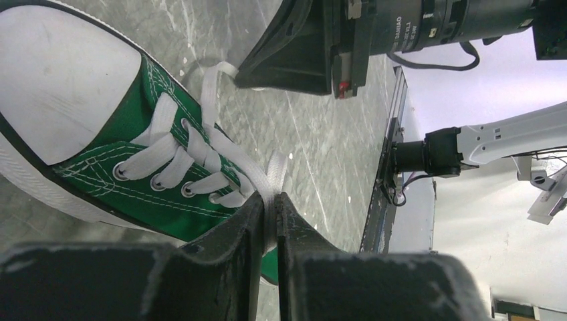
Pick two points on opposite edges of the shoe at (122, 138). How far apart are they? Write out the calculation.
Physical size ~ 8.9 cm
Edge pixels: (92, 221), (152, 58)
Size in pixels = sqrt((152 - 92)**2 + (221 - 58)**2) = 174 px
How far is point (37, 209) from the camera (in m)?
0.14
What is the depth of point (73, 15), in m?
0.12
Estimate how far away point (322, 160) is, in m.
0.37
